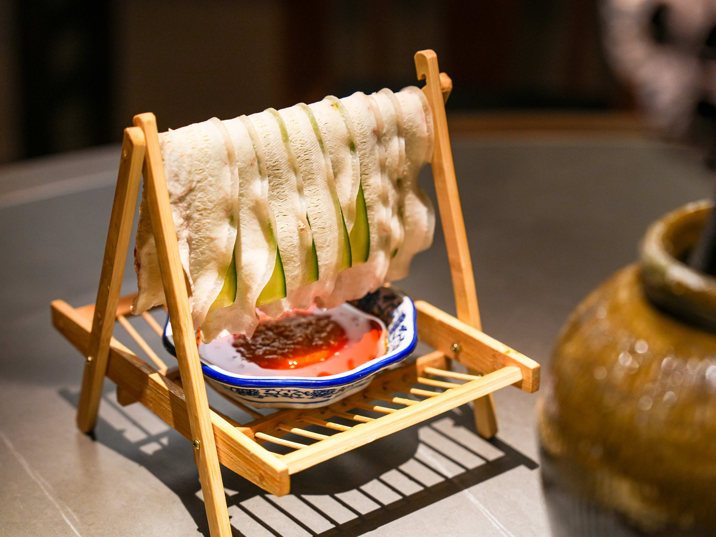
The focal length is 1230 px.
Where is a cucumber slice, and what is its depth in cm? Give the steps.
Pixel: (360, 231)
Edge pixels: (359, 263), (362, 184)
Size in pixels = sqrt((362 - 359)**2 + (263 - 184)**2) = 79 px
True size ~ 4.7 cm
Depth = focal length * true size / size in pixels = 1230 * 4.7 / 79 = 73.2 cm
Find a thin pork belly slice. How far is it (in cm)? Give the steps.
Pixel: (248, 236)
Edge pixels: (240, 333), (250, 122)
Size in pixels = sqrt((250 - 240)**2 + (333 - 122)**2) = 211 px
True size ~ 11.7 cm
Depth = focal length * true size / size in pixels = 1230 * 11.7 / 211 = 68.2 cm
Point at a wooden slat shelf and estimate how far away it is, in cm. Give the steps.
Pixel: (299, 420)
Edge pixels: (77, 349), (535, 384)
Size in pixels = sqrt((535 - 77)**2 + (384 - 349)**2) = 459 px
True size ~ 26.6 cm
Depth = focal length * true size / size in pixels = 1230 * 26.6 / 459 = 71.3 cm
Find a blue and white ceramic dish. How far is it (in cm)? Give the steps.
Pixel: (321, 386)
Edge pixels: (218, 390), (415, 330)
Size in pixels = sqrt((415 - 218)**2 + (390 - 330)**2) = 206 px
True size ~ 11.7 cm
Depth = focal length * true size / size in pixels = 1230 * 11.7 / 206 = 69.9 cm
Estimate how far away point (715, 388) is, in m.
0.48
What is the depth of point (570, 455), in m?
0.51
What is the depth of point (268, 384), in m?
0.68
